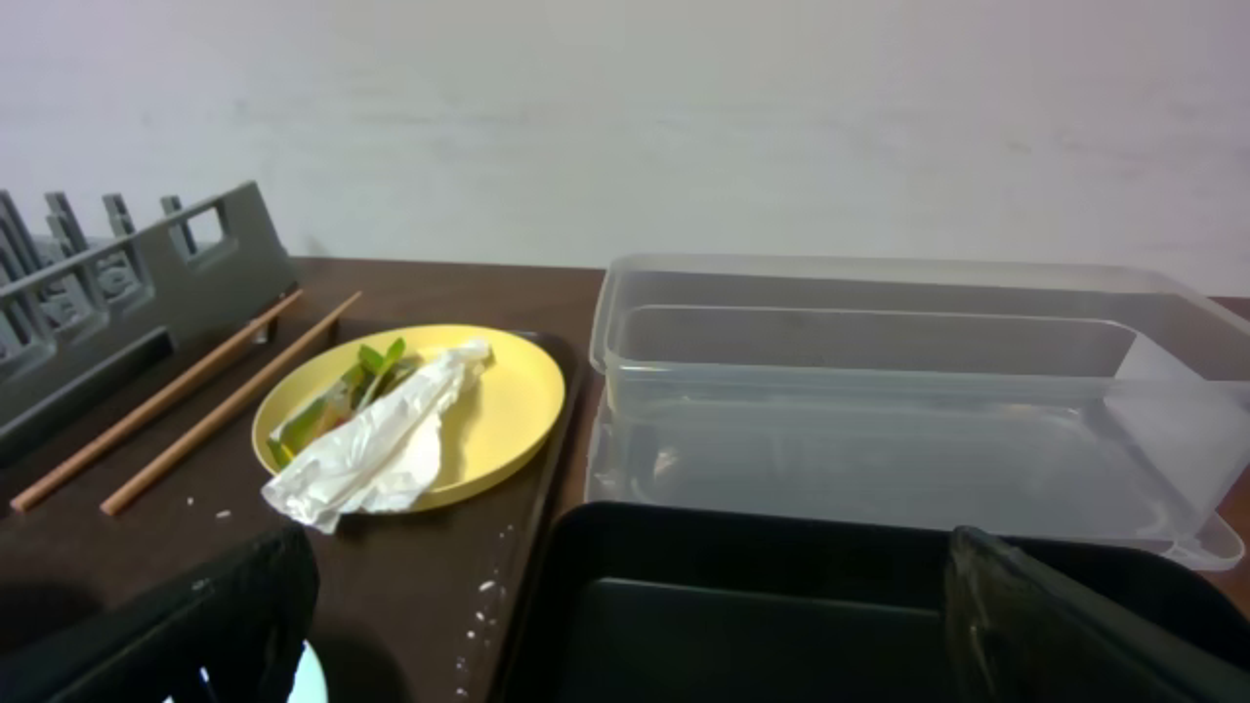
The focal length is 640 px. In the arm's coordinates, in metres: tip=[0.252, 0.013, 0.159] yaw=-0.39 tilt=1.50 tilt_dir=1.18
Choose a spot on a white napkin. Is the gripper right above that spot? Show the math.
White napkin: pixel (366, 469)
Spot straight below the gripper: below the image
Error right in the image ≈ -0.134 m
Error up in the image ≈ 0.185 m
Image right, in the arm's axes = (cos(yaw), sin(yaw)) = (cos(-0.39), sin(-0.39)) = (0.925, -0.380)
Image up, in the arm's axes = (-sin(yaw), cos(yaw)) = (0.380, 0.925)
Move = error right × image right + error up × image up = -0.134 × (0.925, -0.380) + 0.185 × (0.380, 0.925) = (-0.054, 0.222) m
Goal = tip + move = (0.252, 0.013) + (-0.054, 0.222) = (0.198, 0.235) m
Distance to move = √((-0.054)² + 0.222²) = 0.228 m
Lined up (within 0.02 m)? 0.228 ≥ 0.02, so no
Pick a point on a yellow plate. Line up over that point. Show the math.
Yellow plate: pixel (500, 416)
Spot straight below the gripper: below the image
Error right in the image ≈ -0.082 m
Error up in the image ≈ 0.263 m
Image right, in the arm's axes = (cos(yaw), sin(yaw)) = (cos(-0.39), sin(-0.39)) = (0.925, -0.380)
Image up, in the arm's axes = (-sin(yaw), cos(yaw)) = (0.380, 0.925)
Move = error right × image right + error up × image up = -0.082 × (0.925, -0.380) + 0.263 × (0.380, 0.925) = (0.024, 0.274) m
Goal = tip + move = (0.252, 0.013) + (0.024, 0.274) = (0.276, 0.287) m
Distance to move = √(0.024² + 0.274²) = 0.275 m
Lined up already (within 0.02 m)? 0.275 ≥ 0.02, so no
